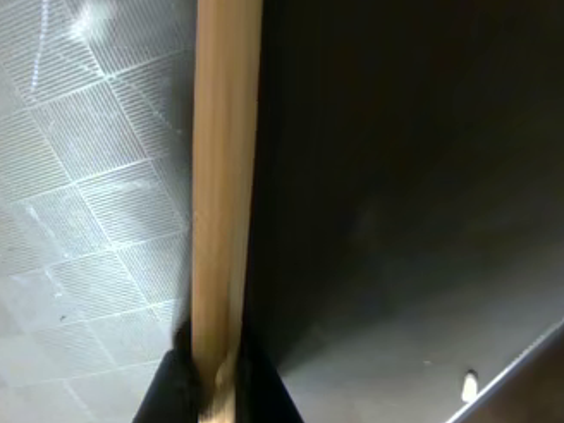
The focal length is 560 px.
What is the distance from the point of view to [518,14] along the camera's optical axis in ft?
0.21

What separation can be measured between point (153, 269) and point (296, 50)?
4.1cm

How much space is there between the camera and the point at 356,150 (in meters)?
0.07

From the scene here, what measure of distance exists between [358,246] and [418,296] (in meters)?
0.01

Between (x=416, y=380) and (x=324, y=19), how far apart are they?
6.3cm

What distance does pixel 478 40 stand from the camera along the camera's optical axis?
66mm

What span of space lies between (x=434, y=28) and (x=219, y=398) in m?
0.06

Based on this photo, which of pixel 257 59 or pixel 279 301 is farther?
pixel 279 301

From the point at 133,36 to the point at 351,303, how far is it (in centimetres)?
5.1

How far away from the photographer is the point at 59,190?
0.08m

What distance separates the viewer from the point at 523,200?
0.08m

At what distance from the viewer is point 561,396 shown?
0.09m

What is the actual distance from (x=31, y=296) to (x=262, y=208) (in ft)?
0.15

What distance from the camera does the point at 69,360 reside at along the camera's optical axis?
0.329 feet

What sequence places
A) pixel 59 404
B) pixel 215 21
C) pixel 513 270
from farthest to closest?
1. pixel 59 404
2. pixel 513 270
3. pixel 215 21

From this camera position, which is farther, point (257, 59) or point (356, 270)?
point (356, 270)

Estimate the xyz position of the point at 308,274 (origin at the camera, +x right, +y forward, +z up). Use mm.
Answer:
(4, 85, -9)

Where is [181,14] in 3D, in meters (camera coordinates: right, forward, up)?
(-0.012, 0.065, 0.023)

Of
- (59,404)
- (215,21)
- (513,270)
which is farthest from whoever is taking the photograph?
(59,404)

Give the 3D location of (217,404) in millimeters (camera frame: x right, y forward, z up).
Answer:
(-10, 86, -30)

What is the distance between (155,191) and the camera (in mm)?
79

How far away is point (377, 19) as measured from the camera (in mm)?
64
